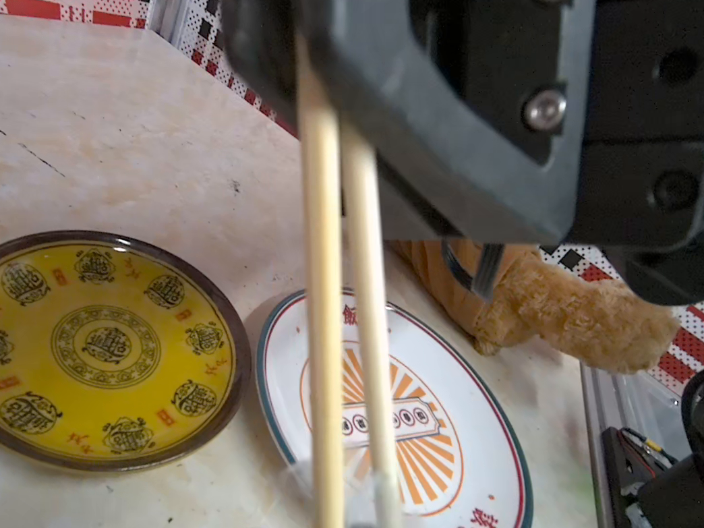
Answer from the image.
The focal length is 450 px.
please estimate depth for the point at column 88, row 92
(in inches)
I'd say 16.7 in.
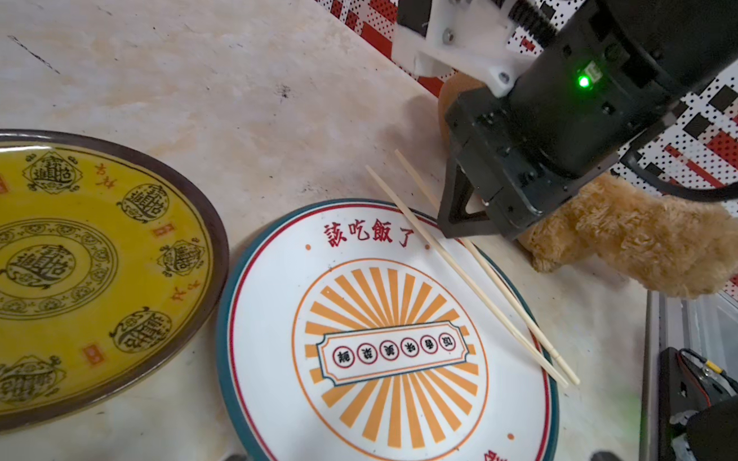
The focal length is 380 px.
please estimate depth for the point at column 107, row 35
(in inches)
I'd say 13.2 in.
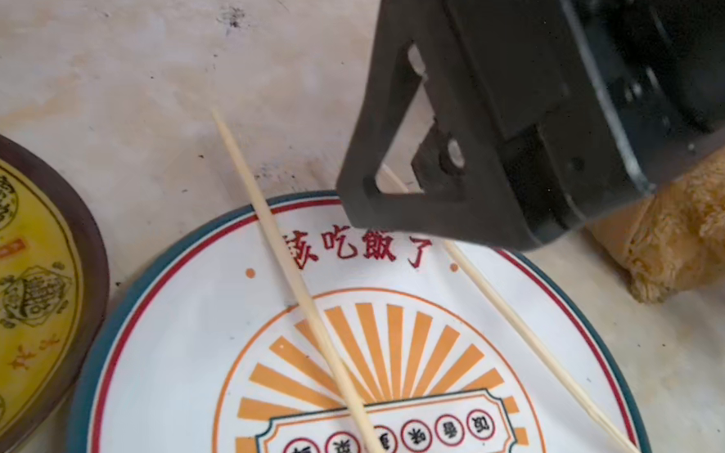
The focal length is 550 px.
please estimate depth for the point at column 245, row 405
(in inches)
I'd say 7.5 in.
